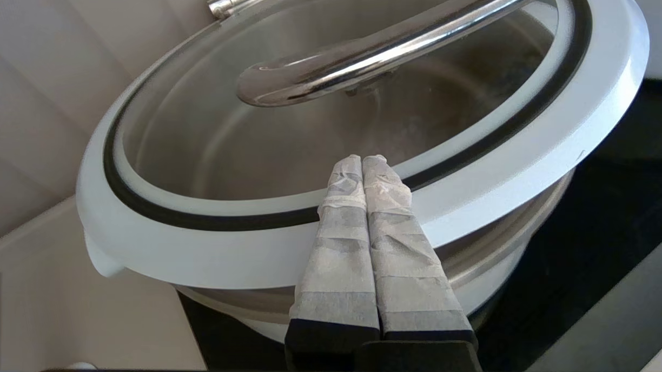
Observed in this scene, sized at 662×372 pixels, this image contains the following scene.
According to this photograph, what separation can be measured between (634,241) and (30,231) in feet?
1.95

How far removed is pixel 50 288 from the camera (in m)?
0.36

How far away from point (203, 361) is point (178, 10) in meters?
0.33

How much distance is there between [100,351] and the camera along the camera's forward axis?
30.3 cm

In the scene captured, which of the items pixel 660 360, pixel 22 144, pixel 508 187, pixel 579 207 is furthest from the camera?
pixel 22 144

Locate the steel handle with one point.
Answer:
(374, 49)

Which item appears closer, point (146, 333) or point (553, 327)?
point (553, 327)

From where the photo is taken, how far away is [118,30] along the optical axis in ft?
1.10

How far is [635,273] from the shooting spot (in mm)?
256

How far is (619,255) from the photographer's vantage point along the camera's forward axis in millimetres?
265

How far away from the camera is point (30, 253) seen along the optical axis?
1.300 feet

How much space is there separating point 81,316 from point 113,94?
0.22 metres

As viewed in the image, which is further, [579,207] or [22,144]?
[22,144]

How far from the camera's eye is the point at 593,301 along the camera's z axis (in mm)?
251

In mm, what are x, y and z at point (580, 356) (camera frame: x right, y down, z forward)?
(169, 115, 234)

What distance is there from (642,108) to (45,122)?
580 millimetres

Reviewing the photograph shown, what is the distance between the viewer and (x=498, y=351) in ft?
0.81

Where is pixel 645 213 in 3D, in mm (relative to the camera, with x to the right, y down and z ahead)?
(254, 23, 279)
